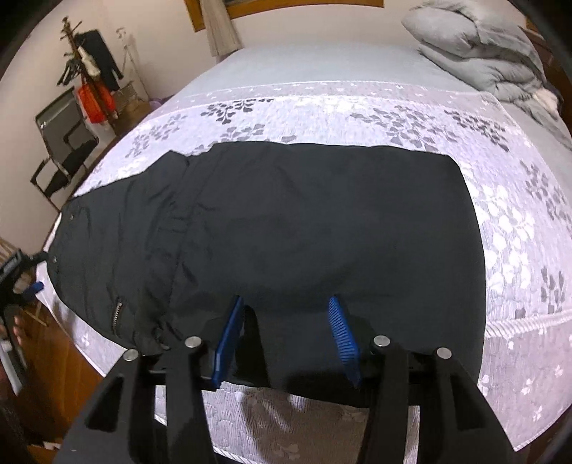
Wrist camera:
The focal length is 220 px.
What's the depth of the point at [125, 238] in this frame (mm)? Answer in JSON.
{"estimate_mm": 210}
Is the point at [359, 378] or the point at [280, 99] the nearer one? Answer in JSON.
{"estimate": "point at [359, 378]"}
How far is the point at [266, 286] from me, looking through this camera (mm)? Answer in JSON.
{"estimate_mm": 152}
